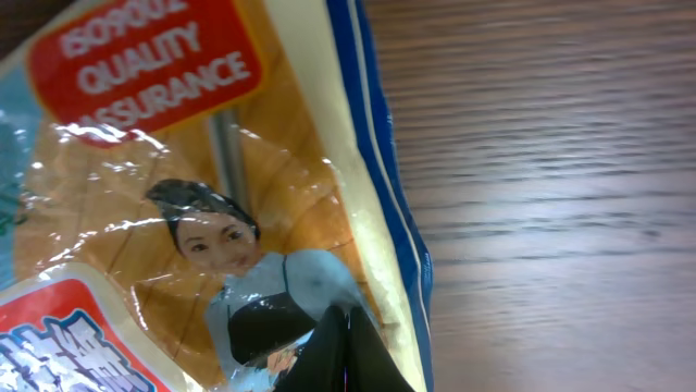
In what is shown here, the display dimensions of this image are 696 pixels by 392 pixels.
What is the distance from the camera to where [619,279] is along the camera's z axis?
112 millimetres

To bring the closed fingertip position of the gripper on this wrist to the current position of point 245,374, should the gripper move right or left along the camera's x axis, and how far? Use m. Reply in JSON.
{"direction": "left", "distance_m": 0.027}

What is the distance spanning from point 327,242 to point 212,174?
31 millimetres

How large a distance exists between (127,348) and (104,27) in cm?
7.7

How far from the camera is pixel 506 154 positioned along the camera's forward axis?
90mm

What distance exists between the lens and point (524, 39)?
0.251 ft

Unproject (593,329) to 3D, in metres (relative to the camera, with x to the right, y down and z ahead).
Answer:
(0.088, 0.047, 0.123)

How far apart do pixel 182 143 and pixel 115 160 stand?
16 millimetres

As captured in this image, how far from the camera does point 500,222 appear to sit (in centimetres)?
10.0

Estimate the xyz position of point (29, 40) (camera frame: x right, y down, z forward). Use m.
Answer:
(-0.062, -0.030, 0.069)

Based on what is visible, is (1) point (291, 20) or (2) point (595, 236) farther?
(2) point (595, 236)

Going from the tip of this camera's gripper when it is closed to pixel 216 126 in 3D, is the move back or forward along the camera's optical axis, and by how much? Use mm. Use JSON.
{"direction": "back", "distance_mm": 20}

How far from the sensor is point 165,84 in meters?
0.07

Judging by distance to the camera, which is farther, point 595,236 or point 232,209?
point 595,236

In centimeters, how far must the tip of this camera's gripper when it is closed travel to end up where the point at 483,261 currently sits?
4.6

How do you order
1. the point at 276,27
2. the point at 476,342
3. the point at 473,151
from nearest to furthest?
the point at 276,27 → the point at 473,151 → the point at 476,342

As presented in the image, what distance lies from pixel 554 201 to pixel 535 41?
0.04 meters

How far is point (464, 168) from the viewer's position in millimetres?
91

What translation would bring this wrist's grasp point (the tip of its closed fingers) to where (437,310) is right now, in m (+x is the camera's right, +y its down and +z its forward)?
(0.031, 0.004, 0.023)

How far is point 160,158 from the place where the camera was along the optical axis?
7.7cm

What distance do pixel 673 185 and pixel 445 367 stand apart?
0.305 feet

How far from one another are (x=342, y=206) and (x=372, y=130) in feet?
0.06

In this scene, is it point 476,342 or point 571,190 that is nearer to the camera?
point 571,190

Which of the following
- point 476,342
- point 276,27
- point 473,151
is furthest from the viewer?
point 476,342

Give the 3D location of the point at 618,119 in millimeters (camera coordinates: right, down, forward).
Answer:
(67, -18, 85)

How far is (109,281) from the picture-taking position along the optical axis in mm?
87

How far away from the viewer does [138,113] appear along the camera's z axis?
0.07m
